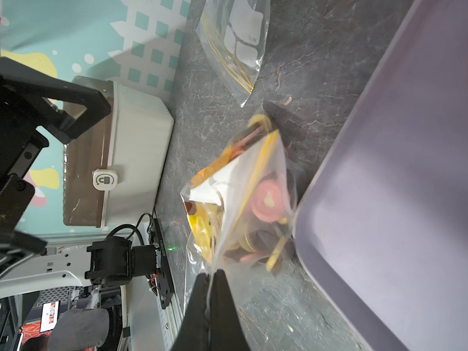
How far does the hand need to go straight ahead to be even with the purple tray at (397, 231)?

1.1 inches

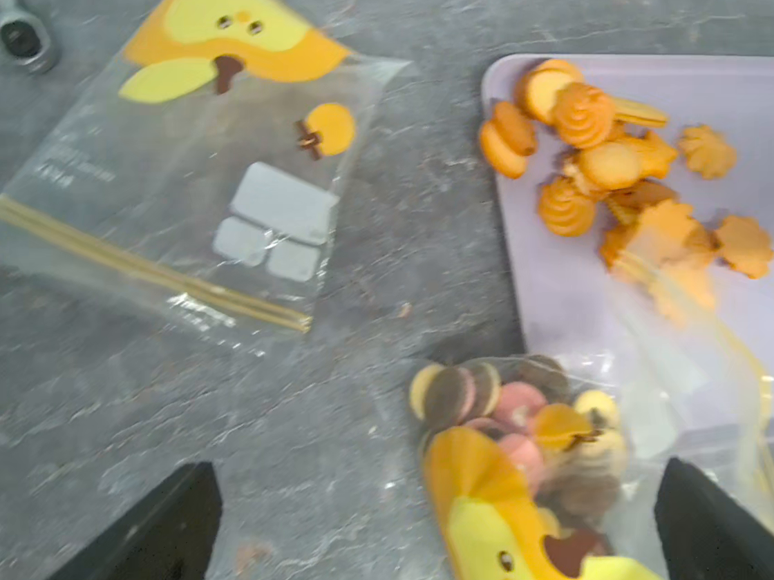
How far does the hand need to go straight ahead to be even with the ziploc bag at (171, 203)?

6.6 inches

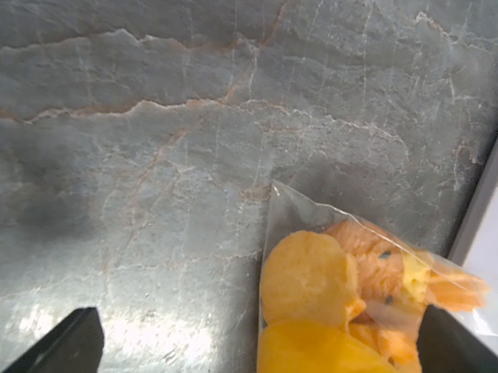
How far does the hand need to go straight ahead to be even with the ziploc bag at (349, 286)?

1.4 inches

